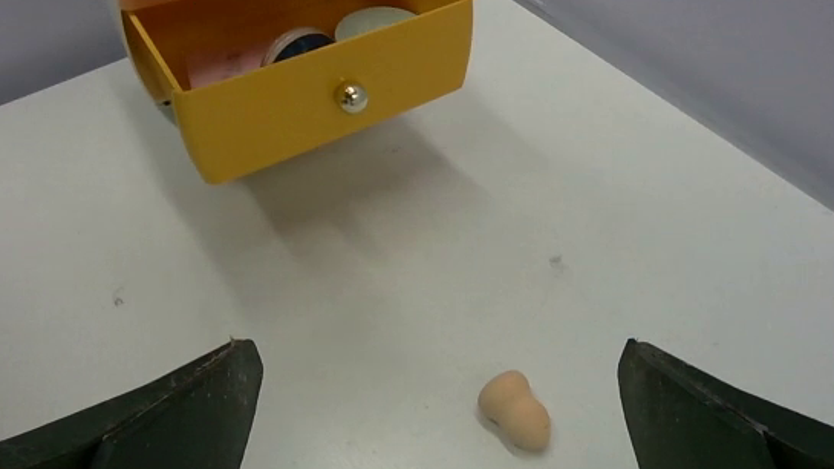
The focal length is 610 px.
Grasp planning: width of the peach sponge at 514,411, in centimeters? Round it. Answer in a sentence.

The width across the peach sponge at 514,411 works out to 3cm.

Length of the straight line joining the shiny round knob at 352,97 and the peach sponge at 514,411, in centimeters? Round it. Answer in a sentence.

The shiny round knob at 352,97 and the peach sponge at 514,411 sit about 24cm from each other.

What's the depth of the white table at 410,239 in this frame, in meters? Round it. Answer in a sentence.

The distance from the camera to the white table at 410,239 is 0.52m.

